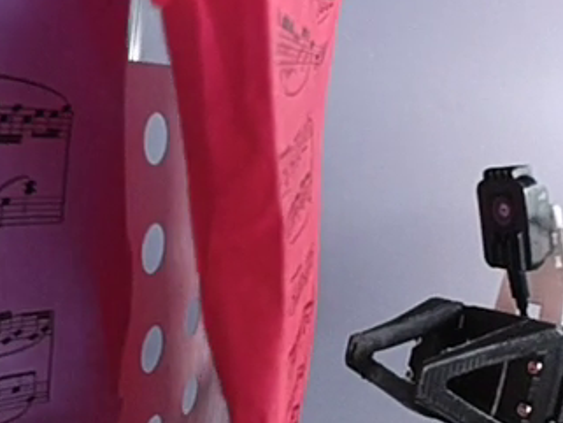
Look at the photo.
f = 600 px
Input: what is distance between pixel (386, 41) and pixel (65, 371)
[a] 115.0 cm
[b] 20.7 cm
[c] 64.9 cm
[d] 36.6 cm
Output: [c]
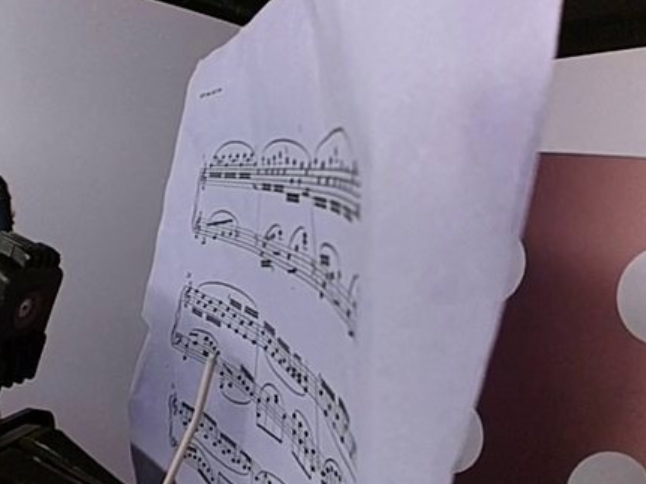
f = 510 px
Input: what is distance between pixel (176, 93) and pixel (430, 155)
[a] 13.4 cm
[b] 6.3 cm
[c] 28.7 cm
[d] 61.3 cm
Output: [d]
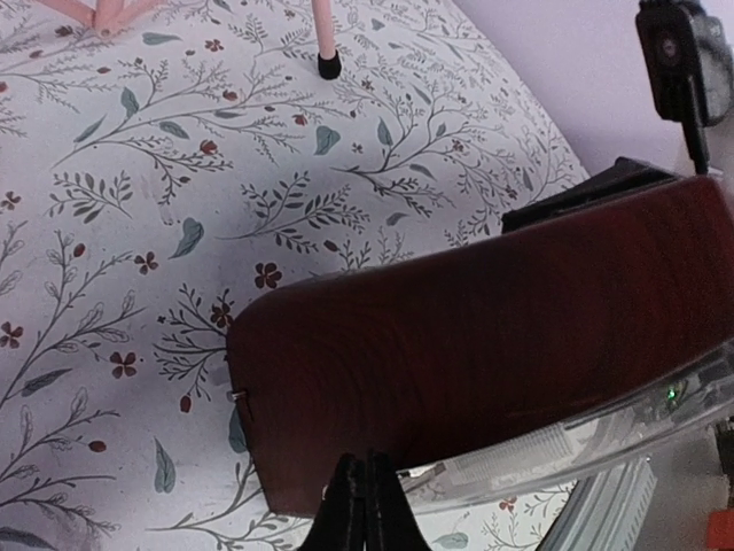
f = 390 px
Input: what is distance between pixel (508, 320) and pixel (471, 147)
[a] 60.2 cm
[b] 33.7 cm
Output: [b]
